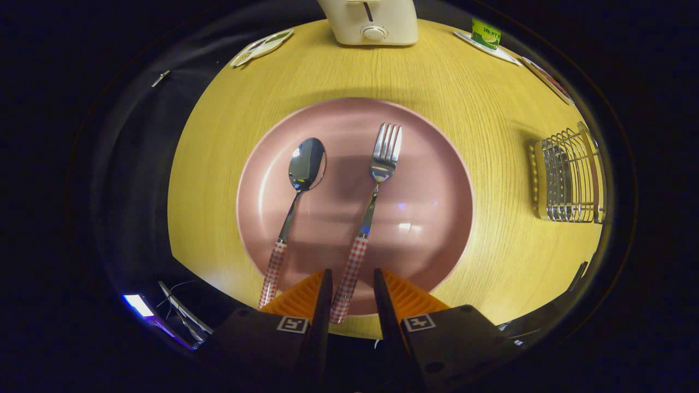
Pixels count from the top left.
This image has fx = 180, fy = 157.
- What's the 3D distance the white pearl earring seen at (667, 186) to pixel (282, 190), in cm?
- not in view
- How distant is pixel (445, 140) from pixel (408, 98), in cm?
- 7.9 centimetres
- Is it pixel (385, 308) or the fork that's farther from the camera?
- the fork
- Locate the spoon and estimate the distance from the camera (cm).
- (298, 191), 15.9 centimetres
